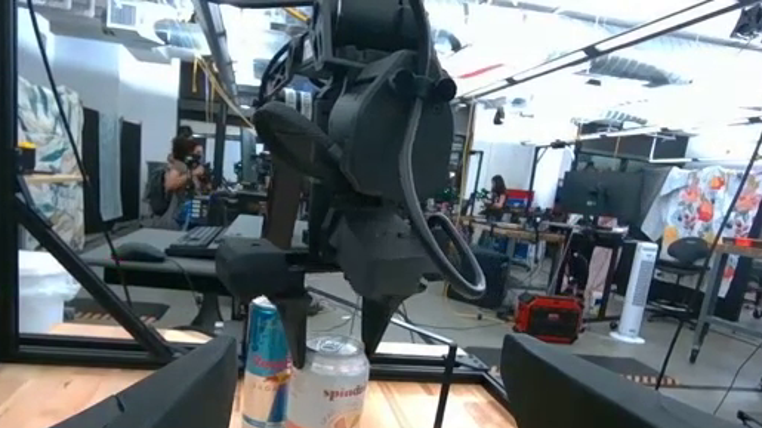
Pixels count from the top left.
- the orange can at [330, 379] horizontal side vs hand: Left.
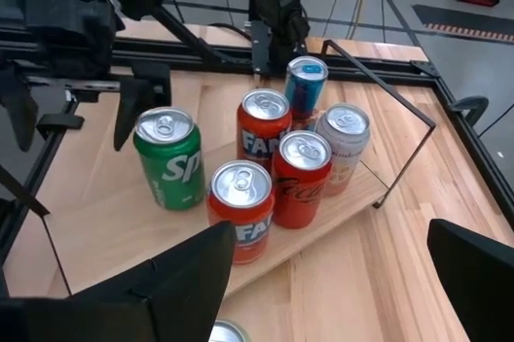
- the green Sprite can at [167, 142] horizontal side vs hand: Left.
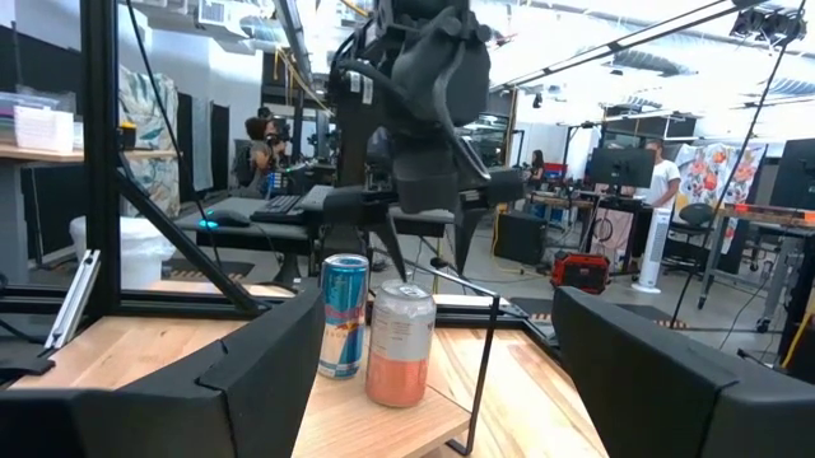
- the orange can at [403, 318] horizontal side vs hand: Left.
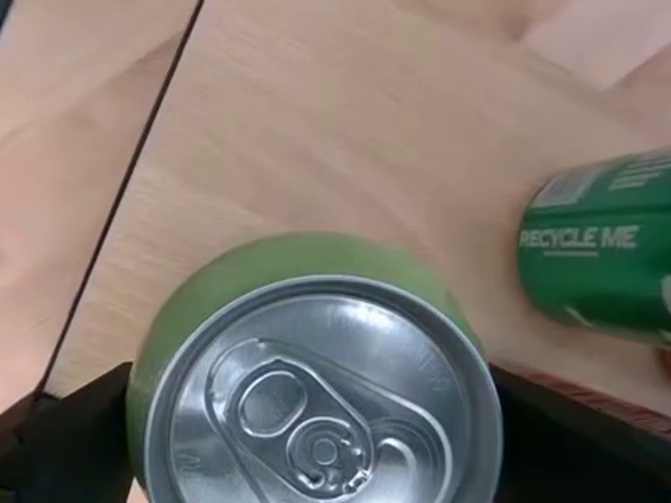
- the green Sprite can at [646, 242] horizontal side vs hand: Right.
